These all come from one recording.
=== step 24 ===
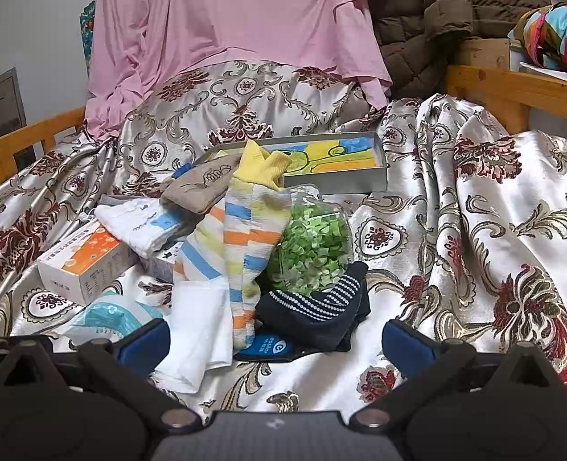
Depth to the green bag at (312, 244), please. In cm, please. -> approx. 30.2 cm
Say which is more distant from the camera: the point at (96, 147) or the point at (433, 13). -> the point at (96, 147)
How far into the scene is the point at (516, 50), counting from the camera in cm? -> approx. 45.5 cm
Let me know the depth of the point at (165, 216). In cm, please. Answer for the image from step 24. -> approx. 37.2 cm
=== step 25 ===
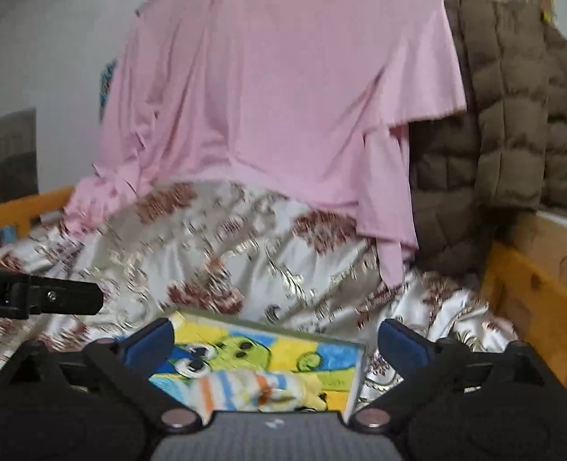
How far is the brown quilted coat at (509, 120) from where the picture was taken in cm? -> approx. 42.6 cm
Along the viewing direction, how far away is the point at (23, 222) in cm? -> approx. 68.4 cm
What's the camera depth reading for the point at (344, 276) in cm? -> approx. 59.2 cm
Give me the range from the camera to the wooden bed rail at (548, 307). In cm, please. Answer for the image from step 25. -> approx. 32.1 cm
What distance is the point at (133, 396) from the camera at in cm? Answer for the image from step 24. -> approx. 5.9 cm
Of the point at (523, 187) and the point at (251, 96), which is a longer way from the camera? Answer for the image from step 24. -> the point at (251, 96)
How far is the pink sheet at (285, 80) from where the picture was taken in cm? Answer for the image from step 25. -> approx. 95.2 cm
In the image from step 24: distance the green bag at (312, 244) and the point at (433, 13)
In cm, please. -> approx. 67.0 cm
